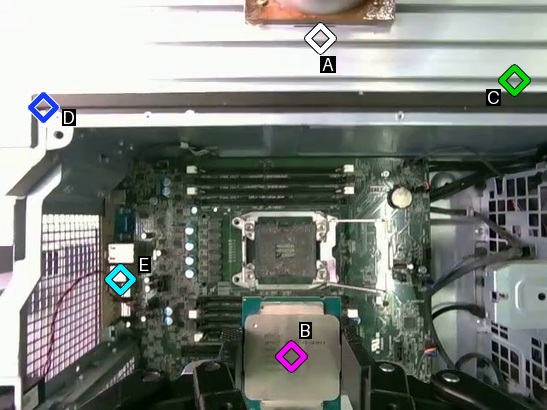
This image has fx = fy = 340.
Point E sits 30.3 cm from the camera.
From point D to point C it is 43.5 cm.
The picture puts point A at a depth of 36.2 cm.
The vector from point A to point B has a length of 33.0 cm.
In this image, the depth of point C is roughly 36.2 cm.
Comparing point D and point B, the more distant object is point D.
